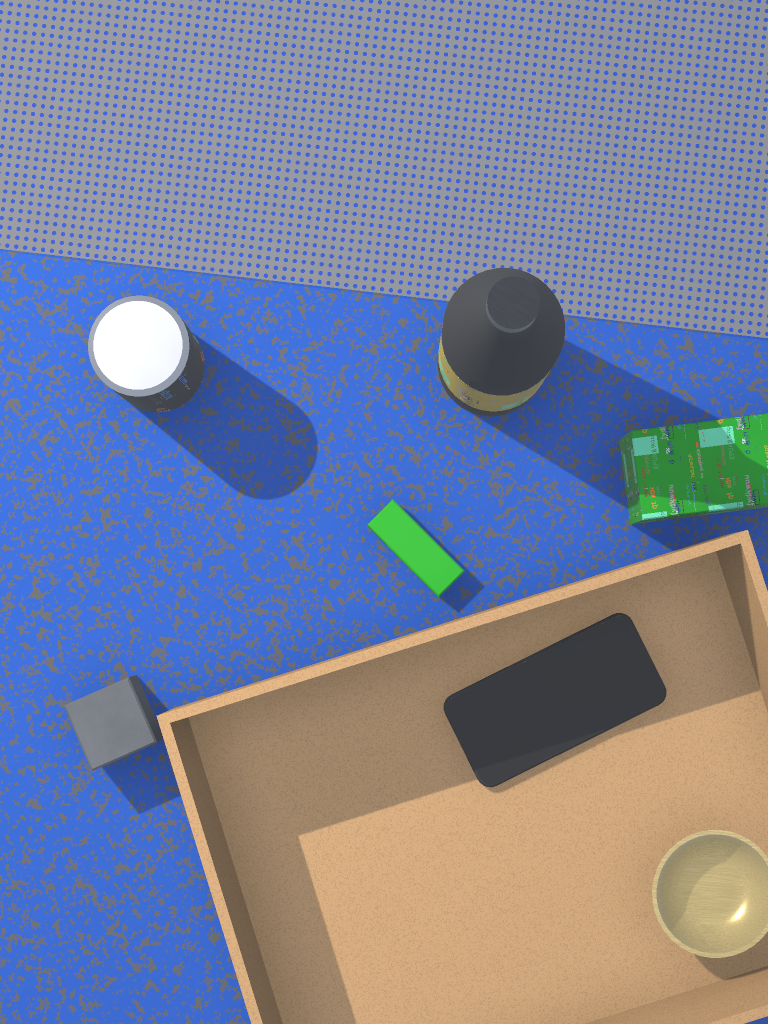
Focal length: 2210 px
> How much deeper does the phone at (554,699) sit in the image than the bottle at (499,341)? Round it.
0.2 m
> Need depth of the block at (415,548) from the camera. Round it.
1.5 m
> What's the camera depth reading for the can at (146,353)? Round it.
1.4 m
